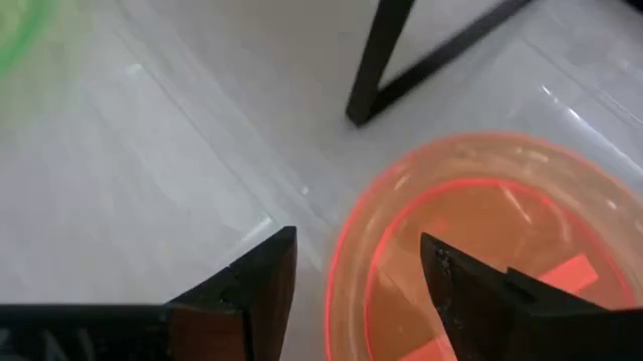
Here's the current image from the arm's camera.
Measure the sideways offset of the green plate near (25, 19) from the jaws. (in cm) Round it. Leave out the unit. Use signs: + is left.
16
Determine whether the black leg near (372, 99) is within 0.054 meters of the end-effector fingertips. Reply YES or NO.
NO
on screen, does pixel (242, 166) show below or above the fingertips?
above
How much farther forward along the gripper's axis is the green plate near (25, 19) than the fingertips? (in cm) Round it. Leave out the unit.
8
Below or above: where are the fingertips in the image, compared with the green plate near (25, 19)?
below
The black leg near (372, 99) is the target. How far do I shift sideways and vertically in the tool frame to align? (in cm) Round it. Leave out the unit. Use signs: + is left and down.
[-1, -4]
